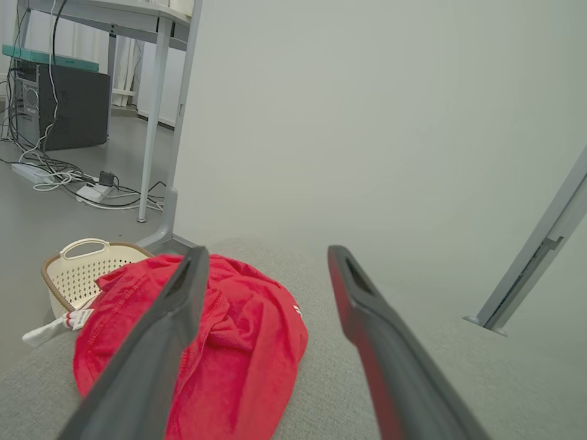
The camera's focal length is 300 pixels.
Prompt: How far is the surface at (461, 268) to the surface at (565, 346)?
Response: 308 millimetres

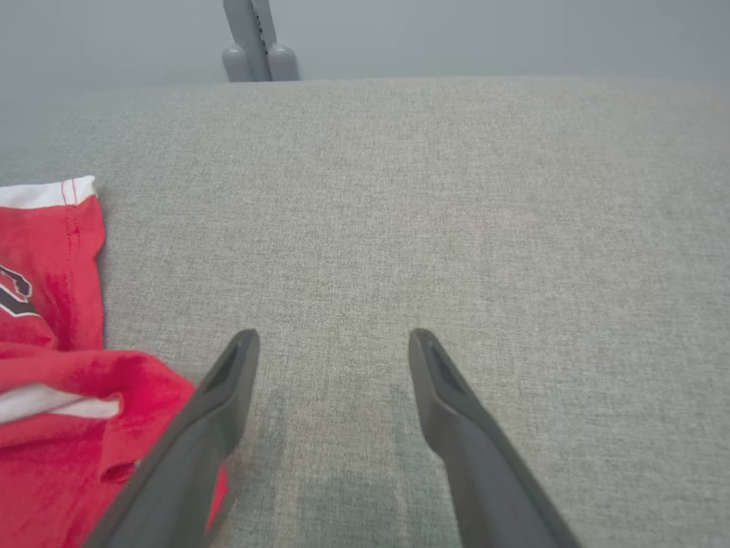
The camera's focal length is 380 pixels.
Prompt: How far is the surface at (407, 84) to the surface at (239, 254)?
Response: 169 millimetres

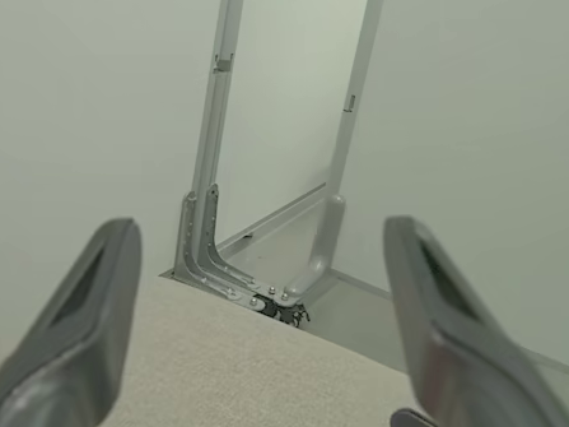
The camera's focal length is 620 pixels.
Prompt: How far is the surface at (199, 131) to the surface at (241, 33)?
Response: 206 millimetres

